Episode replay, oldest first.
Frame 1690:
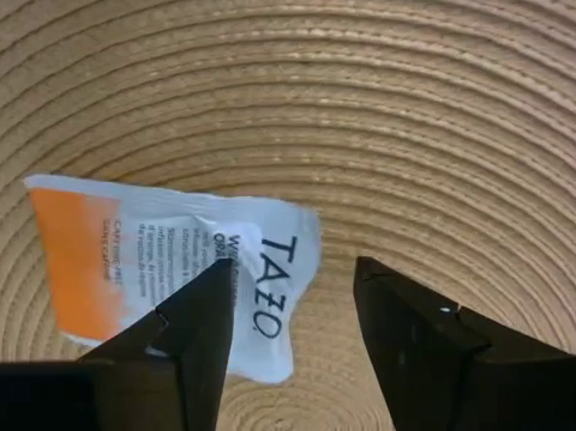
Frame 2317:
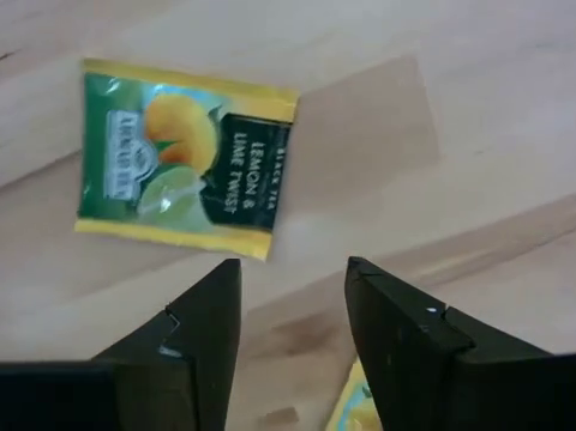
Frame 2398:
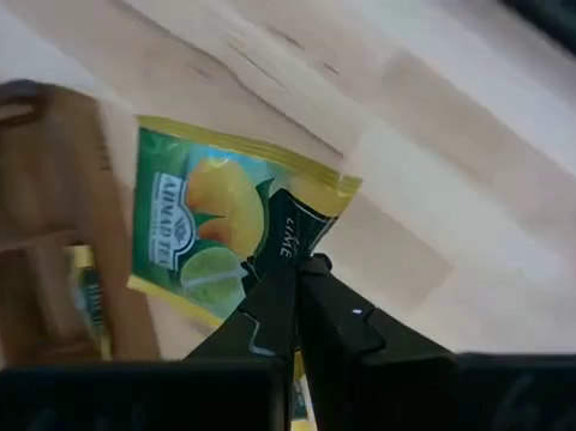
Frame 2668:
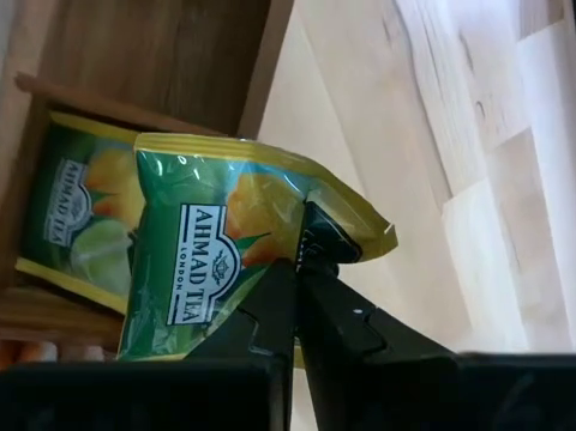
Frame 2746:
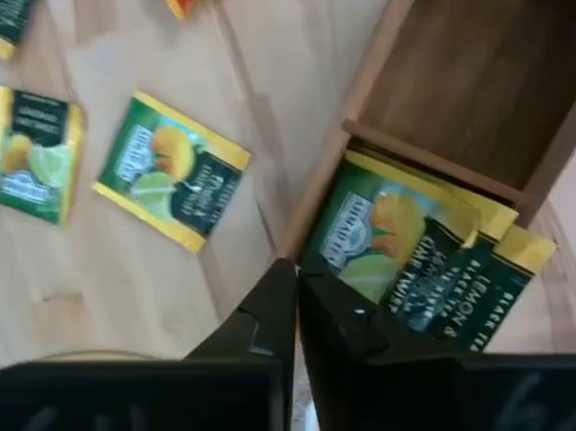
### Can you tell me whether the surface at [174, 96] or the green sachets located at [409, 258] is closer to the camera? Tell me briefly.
Going with the green sachets located at [409, 258].

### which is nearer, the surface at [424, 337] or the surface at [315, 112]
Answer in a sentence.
It's the surface at [424, 337].

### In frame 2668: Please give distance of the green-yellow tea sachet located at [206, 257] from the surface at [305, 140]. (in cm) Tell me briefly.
approx 11.7 cm

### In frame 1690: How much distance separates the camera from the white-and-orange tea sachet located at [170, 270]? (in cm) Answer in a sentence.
The camera is 11.5 cm from the white-and-orange tea sachet located at [170, 270].

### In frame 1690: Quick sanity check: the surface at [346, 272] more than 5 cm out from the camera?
Yes.

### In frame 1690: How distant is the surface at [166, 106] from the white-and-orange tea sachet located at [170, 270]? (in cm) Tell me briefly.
approx 4.7 cm

